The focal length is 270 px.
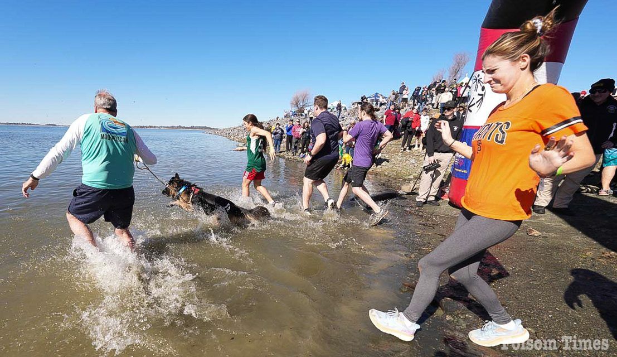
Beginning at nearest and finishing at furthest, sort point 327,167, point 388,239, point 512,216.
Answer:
point 512,216 < point 388,239 < point 327,167

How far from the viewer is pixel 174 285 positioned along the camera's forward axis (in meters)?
2.91

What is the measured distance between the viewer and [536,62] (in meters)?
1.68

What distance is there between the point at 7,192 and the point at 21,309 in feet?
21.8

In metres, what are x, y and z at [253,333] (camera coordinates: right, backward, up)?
(-0.45, -2.25, -1.28)

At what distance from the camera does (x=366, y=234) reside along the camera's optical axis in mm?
4586

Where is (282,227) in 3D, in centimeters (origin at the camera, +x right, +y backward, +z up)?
(-46, -476, -86)

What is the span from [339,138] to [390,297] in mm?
3351

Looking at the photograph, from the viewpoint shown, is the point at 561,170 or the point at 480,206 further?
the point at 480,206

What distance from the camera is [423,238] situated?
14.5ft

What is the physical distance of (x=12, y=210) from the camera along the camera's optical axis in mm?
5422

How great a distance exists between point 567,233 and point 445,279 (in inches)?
114

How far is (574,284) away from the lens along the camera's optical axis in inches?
116

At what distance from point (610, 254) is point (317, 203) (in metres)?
4.93

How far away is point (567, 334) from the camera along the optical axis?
7.33ft

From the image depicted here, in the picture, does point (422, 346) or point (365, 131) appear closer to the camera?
point (422, 346)

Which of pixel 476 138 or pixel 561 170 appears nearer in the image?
pixel 561 170

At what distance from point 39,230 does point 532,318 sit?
6710mm

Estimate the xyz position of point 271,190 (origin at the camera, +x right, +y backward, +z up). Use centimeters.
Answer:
(-112, -826, -36)

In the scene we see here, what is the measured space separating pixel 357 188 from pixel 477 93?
268 cm

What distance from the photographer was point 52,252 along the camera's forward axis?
145 inches

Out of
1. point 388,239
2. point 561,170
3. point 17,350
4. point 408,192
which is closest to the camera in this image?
point 561,170

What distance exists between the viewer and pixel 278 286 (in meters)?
2.98
